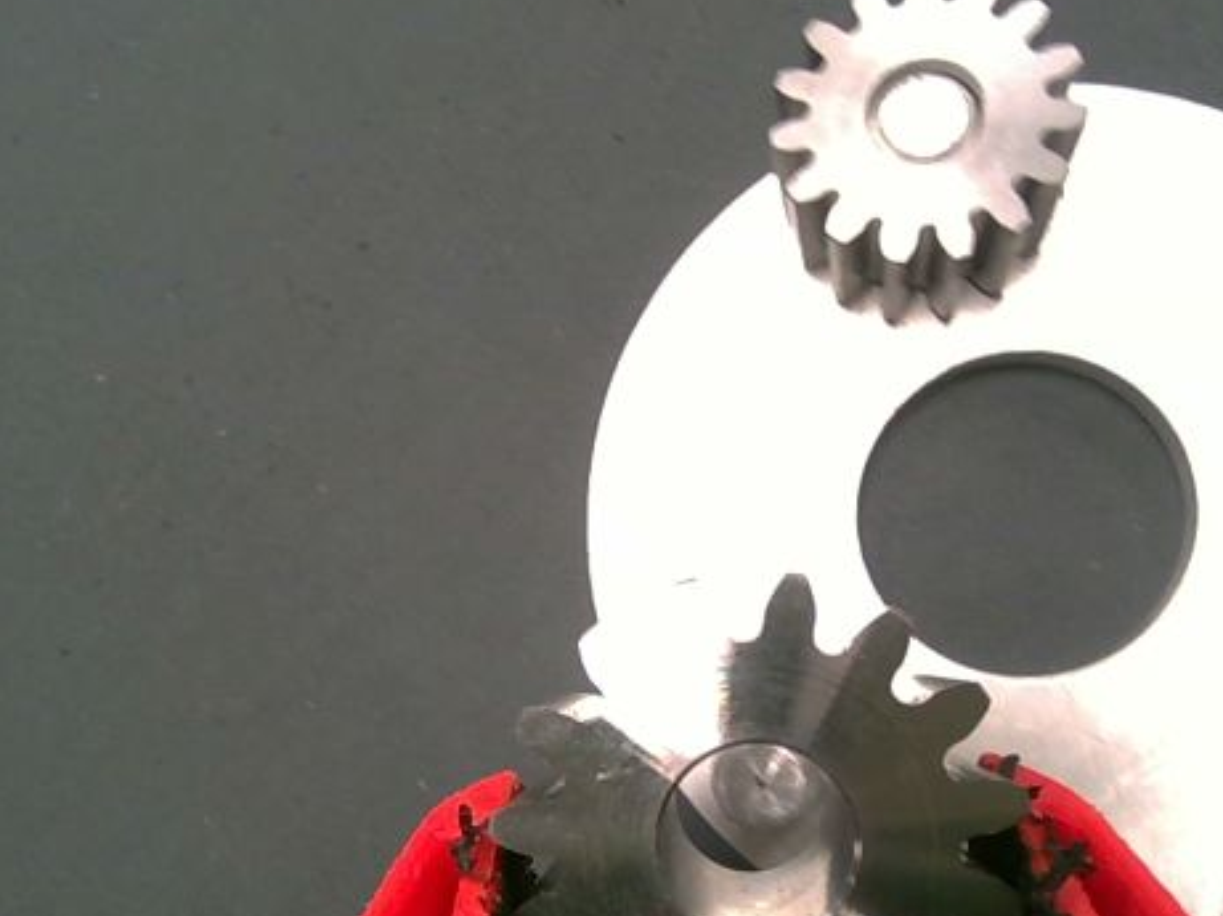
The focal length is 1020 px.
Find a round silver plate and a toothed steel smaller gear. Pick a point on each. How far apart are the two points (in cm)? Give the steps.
Round silver plate: at (1219, 272), depth ≈ 15.9 cm
Toothed steel smaller gear: at (924, 139), depth ≈ 14.3 cm
Gap across the image ≈ 5.3 cm
Depth gap = 15.9 - 14.3 = 1.6 cm
Distance = √(gap across the image² + depth gap²) = √(5.3² + 1.6²) = 5.5 cm
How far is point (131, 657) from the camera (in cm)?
19.1
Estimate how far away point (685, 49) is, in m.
0.190
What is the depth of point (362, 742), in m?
0.181
